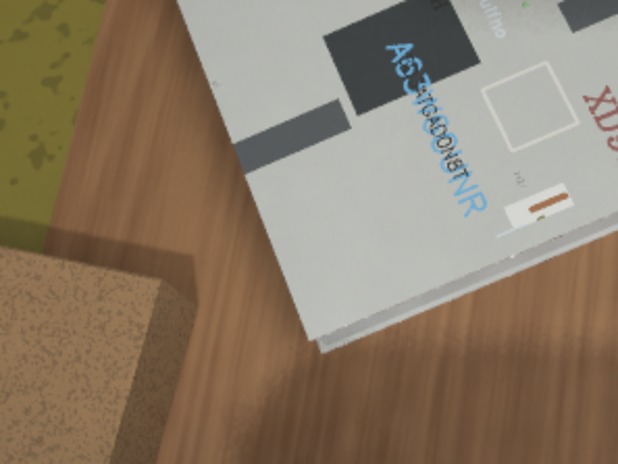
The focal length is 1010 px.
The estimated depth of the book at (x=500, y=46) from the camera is 28 cm.
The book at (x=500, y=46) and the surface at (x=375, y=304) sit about 8 cm from each other.
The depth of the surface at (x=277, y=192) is 28 cm.
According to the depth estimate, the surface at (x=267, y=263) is 30 cm from the camera.
